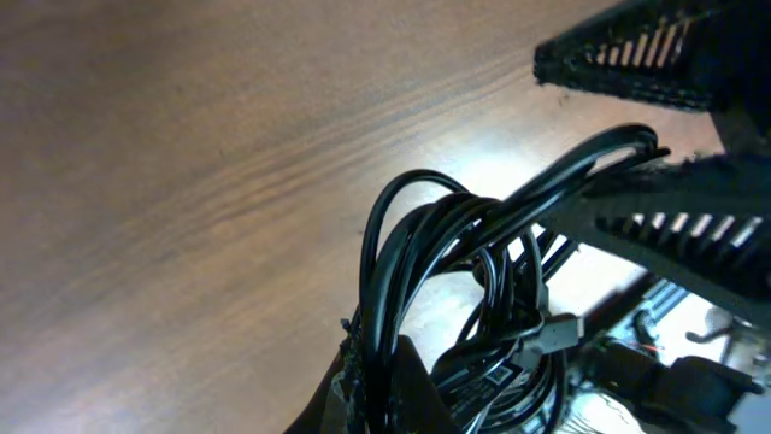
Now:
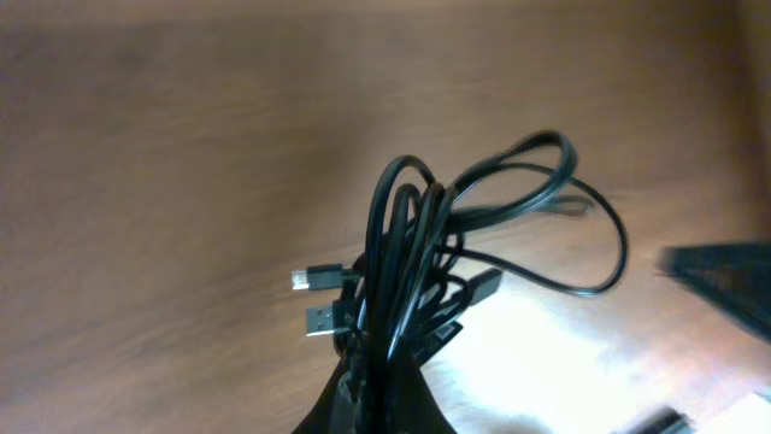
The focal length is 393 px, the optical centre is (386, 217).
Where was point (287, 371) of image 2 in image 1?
[251, 300]
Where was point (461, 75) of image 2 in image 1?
out of view
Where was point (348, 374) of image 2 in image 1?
on the gripper
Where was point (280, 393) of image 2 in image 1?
[249, 323]
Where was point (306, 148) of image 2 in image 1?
[202, 22]
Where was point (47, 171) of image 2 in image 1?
out of view
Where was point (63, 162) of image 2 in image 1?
out of view
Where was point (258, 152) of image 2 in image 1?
[135, 38]
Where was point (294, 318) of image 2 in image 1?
[244, 241]
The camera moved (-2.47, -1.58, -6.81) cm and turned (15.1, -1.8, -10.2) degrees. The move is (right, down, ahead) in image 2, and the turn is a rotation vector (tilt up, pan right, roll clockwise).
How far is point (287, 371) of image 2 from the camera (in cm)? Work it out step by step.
Match in image 1: (251, 300)
Lens distortion: small
Without the rotation = (251, 300) rotated by (-15.1, 1.8, 10.2) degrees = (230, 388)
Shift in x = 230 - 287 = -57 px
Pixels from centre = 230 - 386 = -156 px
Depth = (focal length * move right - pixels from centre * move ahead) / shift = (393 * (-2.47) - (-156) * (-6.81)) / (-57) = (-970.71 - 1062.36) / (-57) = -2033.07 / (-57) = 35.7 cm
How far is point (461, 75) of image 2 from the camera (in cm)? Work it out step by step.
Match in image 1: out of view, so can't triangulate
Depth by eye: about 44.7 cm
